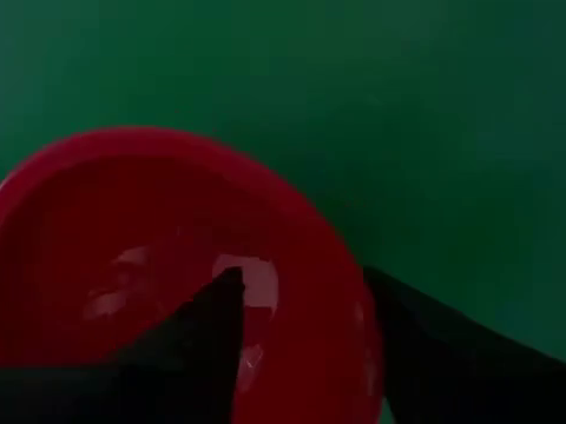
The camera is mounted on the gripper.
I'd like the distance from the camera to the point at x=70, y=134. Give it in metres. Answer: Approx. 0.15 metres
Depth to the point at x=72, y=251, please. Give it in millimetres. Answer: Approx. 127 millimetres
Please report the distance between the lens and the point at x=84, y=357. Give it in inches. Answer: Approx. 5 inches
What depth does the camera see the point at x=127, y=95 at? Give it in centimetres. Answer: Approx. 14 centimetres
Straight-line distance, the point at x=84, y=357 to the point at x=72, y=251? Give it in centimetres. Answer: Approx. 4 centimetres
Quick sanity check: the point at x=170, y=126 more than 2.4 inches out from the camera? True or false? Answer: True
